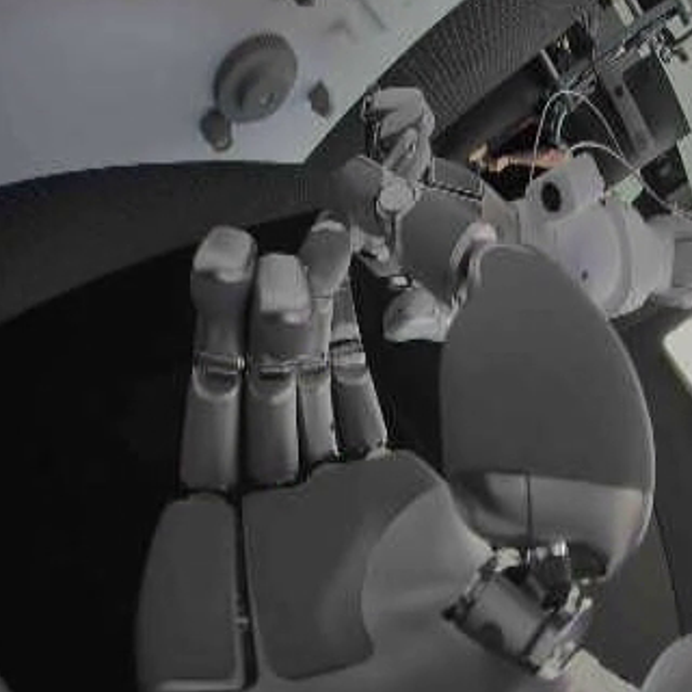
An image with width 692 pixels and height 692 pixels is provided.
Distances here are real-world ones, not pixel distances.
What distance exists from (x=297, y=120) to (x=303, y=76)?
0.052 m

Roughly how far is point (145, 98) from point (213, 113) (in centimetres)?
5.3

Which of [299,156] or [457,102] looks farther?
[457,102]

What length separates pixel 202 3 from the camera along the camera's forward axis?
9.5 centimetres

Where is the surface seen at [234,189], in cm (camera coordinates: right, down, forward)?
(-12.9, -13.5, 29.5)

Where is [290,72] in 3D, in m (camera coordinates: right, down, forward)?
(-0.042, -0.144, 0.159)

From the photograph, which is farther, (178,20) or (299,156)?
(299,156)

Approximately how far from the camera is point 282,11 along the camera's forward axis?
0.126 metres

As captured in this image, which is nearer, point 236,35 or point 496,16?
point 236,35

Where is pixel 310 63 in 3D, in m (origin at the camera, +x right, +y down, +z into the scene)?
(-0.034, -0.173, 0.183)

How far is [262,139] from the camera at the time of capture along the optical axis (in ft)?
0.788

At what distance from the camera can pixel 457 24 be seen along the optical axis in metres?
0.222

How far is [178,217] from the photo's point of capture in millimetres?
265

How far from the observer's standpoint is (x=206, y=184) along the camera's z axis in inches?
9.85

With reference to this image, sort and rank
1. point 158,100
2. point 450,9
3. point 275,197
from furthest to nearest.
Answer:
point 275,197 → point 450,9 → point 158,100

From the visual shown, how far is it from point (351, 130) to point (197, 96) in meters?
0.243

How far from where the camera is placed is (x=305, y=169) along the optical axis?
1.208 ft

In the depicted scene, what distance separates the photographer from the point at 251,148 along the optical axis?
0.240 metres

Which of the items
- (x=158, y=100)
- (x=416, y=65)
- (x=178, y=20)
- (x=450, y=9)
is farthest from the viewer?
(x=416, y=65)

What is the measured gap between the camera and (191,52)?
0.386 feet

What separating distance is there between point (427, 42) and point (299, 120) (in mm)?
157

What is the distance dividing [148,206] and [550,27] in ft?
2.122

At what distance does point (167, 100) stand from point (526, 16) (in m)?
0.461
